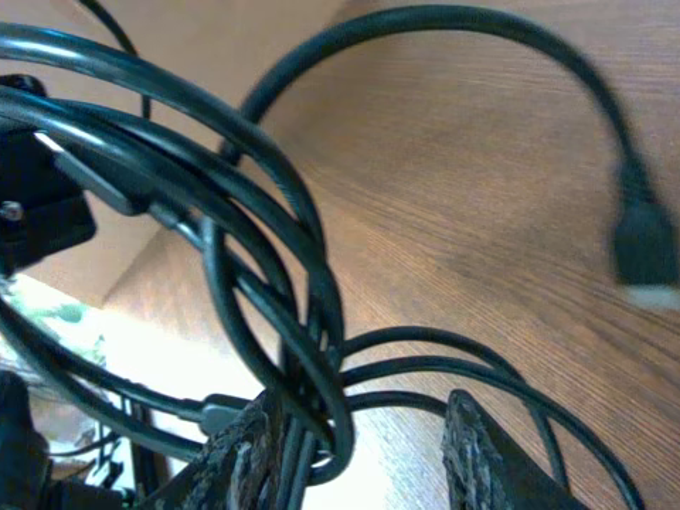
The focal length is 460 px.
Input: Give the lateral move that would center the gripper on the plug. Reply in plain English.
Output: Seen from the wrist camera, the plug is offset from the fingertips by 16.3 centimeters right.
Input: Range to the plug? Reply in plain English.
Output: The distance between the lens and the plug is 25.3 centimeters.
